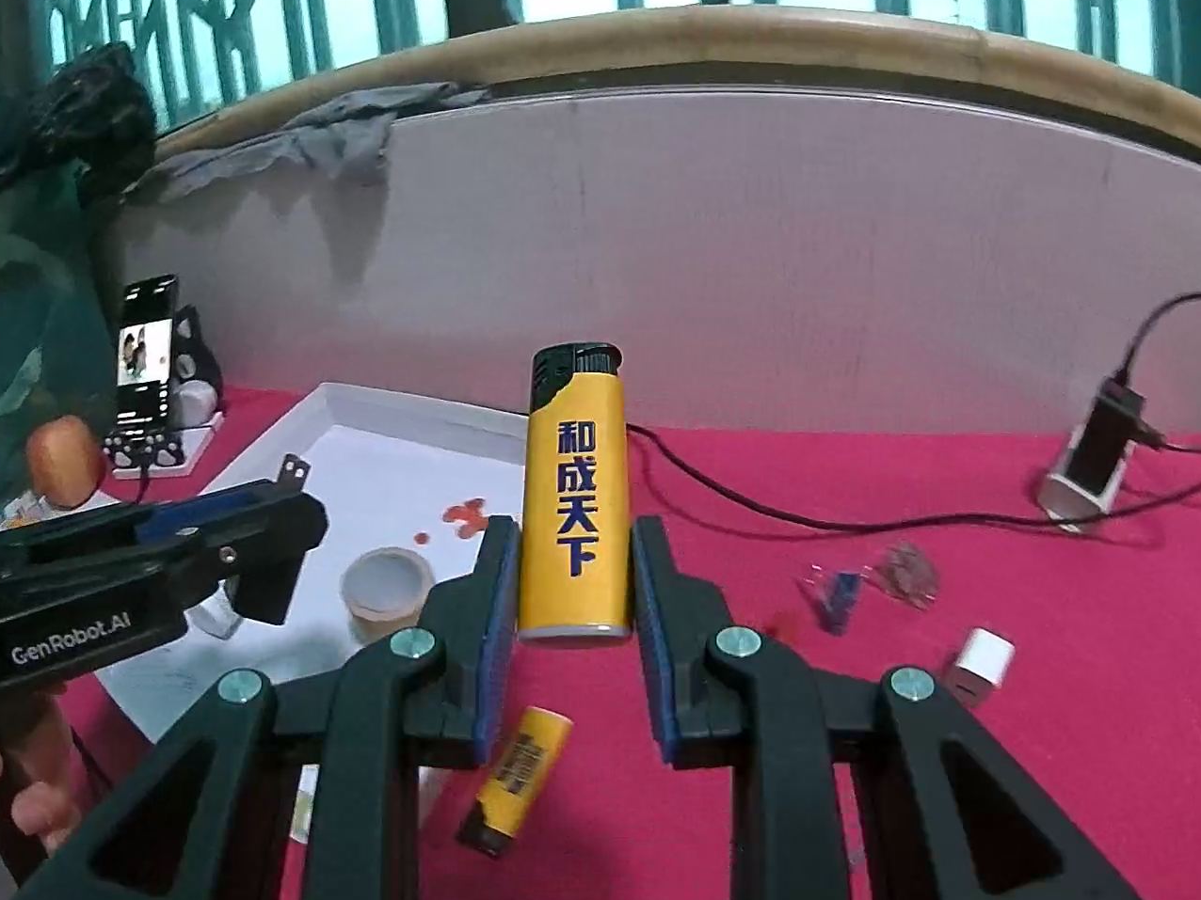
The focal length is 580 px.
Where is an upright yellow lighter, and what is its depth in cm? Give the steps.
Pixel: (573, 497)
Opposite edges: (524, 492), (630, 492)
Apparent size = 630 - 524 = 106 px
Real size ≈ 2.3 cm
Depth = focal length * real size / apparent size = 580 * 2.3 / 106 = 12.6 cm
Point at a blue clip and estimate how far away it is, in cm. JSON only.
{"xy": [840, 596], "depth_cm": 25.9}
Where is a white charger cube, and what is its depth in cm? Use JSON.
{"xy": [981, 663], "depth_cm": 20.4}
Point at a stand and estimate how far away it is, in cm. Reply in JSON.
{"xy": [197, 401], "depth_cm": 47.2}
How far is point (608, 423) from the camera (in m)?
0.136
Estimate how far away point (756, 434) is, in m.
0.427
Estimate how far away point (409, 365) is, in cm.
48.3
